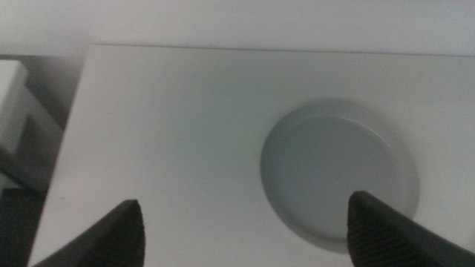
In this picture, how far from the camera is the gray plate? About 0.425 metres from the camera.
